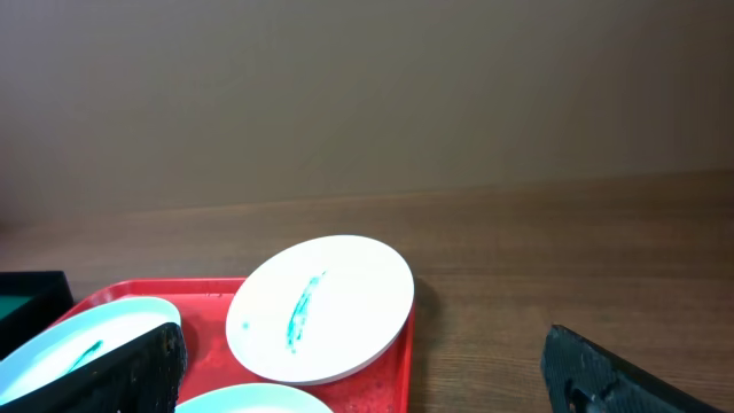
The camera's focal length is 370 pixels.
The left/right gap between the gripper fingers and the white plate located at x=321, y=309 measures 0.043 m to the left.
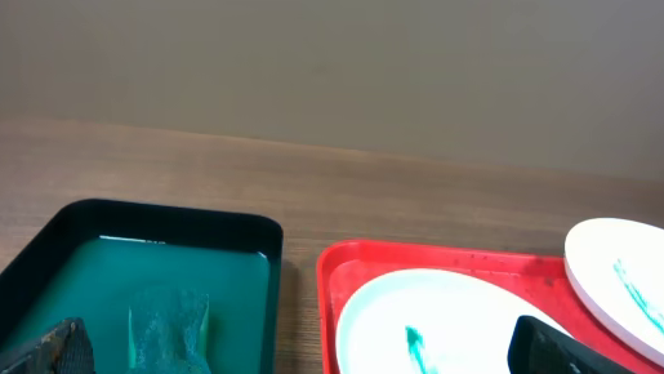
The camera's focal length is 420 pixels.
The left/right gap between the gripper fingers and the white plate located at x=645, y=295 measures 0.309 m to the right.
